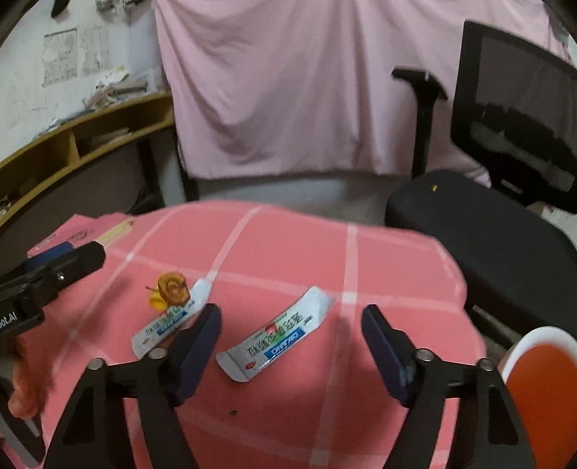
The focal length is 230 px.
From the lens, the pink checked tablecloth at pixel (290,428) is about 89 mm away.
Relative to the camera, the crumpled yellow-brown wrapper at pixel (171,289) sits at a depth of 159 mm.
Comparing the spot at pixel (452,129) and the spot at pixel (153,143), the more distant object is the spot at pixel (153,143).
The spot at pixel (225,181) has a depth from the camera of 1088 mm.
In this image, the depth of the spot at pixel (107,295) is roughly 163 mm.
